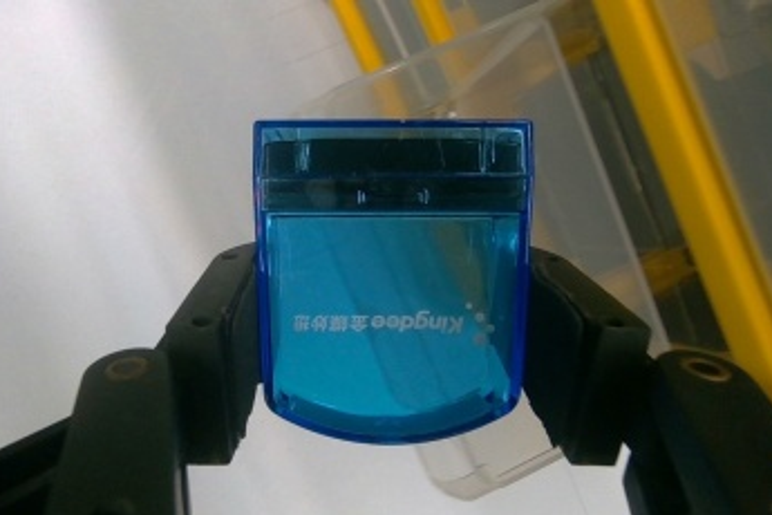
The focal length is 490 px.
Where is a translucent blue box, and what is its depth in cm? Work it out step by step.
Position in the image: (394, 198)
Opposite edges: (393, 122), (393, 442)
Apparent size = 442 − 122 = 320 px
Real size ≈ 5.7 cm
Distance = focal length × real size ÷ apparent size = 490 × 5.7 ÷ 320 = 8.7 cm
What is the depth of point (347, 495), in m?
0.338
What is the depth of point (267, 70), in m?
0.316
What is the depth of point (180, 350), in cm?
7.3
